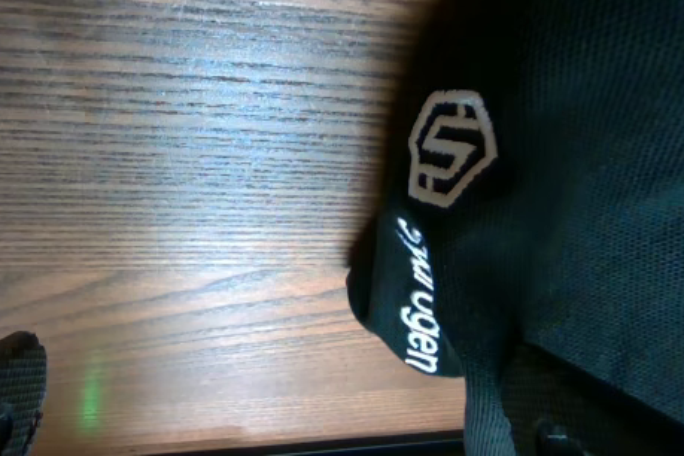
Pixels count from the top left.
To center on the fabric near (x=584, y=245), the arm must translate right.
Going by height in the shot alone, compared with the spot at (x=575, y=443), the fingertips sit higher.
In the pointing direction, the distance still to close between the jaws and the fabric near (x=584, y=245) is 1.0 centimeters.
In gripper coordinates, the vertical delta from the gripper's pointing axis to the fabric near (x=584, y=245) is 2.1 centimeters up.
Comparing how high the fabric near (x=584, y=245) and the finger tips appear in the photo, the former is higher.
